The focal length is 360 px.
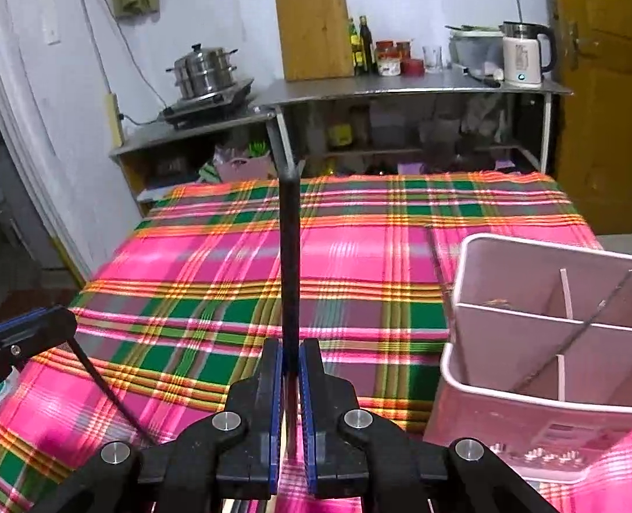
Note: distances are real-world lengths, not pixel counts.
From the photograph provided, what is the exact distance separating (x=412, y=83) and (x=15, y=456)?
1.397 m

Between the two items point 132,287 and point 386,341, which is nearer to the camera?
point 386,341

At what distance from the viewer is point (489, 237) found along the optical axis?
0.209m

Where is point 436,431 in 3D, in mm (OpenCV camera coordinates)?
(85, 118, 214)

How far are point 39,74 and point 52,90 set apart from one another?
0.284 feet

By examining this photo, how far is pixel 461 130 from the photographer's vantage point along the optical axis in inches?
55.06

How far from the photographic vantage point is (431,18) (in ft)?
4.084

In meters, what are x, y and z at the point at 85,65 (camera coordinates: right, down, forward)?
(-0.897, -0.772, 1.055)

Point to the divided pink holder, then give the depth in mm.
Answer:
(481, 335), 191 mm

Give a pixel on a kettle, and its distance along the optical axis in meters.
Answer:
(525, 53), 0.912 meters

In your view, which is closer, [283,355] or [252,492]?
[252,492]

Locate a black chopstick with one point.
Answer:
(289, 254)

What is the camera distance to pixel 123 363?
1.139ft

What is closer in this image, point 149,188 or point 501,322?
point 501,322

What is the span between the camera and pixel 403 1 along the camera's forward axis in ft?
4.004

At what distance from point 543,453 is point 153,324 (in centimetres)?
41.2

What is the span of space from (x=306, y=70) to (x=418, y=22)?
21.65 inches

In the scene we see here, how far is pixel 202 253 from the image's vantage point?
49.4cm

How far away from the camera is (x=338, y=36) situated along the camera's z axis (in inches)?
51.26

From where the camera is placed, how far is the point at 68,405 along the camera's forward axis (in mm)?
301
